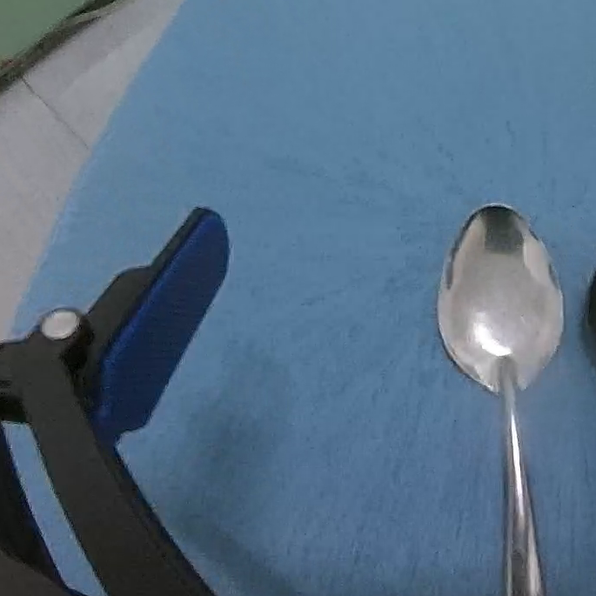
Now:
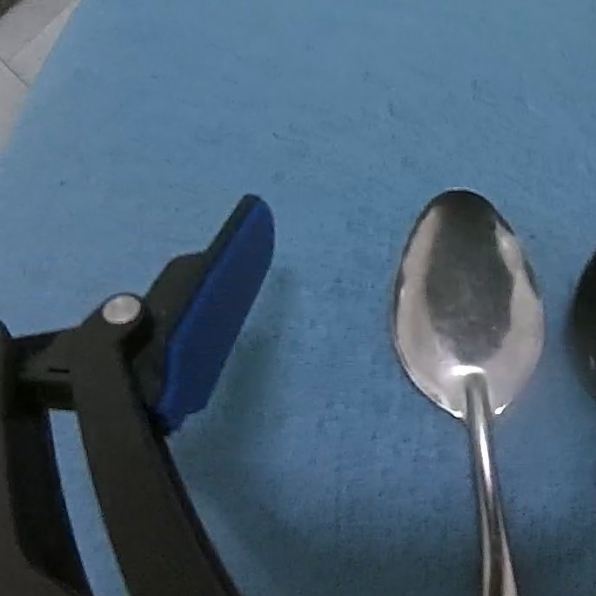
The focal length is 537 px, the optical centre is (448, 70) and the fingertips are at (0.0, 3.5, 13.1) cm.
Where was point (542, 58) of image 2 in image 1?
[564, 104]
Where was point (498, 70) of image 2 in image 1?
[524, 112]
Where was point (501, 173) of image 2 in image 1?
[529, 196]
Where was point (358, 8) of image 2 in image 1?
[404, 61]
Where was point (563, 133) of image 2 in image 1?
[580, 165]
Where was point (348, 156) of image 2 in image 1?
[399, 181]
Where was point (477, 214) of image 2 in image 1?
[510, 225]
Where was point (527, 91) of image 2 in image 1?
[549, 131]
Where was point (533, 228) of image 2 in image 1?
[554, 239]
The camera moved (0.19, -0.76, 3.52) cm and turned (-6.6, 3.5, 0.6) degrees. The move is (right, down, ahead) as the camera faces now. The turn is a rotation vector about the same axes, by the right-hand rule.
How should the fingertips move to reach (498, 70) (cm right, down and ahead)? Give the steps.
Match in image 1: (524, 112)
Lens distortion: too large to triangulate
Depth by eye ~ 19.1 cm
Right of the camera = (x - centre x) * depth / focal length = (498 - 448) * 19.1 / 537 = 1.8 cm
Down from the camera = (y - centre y) * depth / focal length = (70 - 70) * 19.1 / 537 = 0.0 cm
From the fingertips = (right, down, depth) - fingertips = (1.8, 0.0, 19.1) - (0.0, 3.5, 13.1) = (1.8, -3.5, 6.0) cm
Between the fingers? no
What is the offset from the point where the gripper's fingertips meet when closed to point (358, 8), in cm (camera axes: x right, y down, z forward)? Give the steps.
Match in image 1: (404, 61)
Lens distortion: too large to triangulate
Depth by eye ~ 21.1 cm
Right of the camera = (x - centre x) * depth / focal length = (358 - 448) * 21.1 / 537 = -3.5 cm
Down from the camera = (y - centre y) * depth / focal length = (8 - 70) * 21.1 / 537 = -2.4 cm
From the fingertips = (right, down, depth) - fingertips = (-3.5, -2.4, 21.1) - (0.0, 3.5, 13.1) = (-3.5, -5.9, 8.0) cm
Between the fingers? no
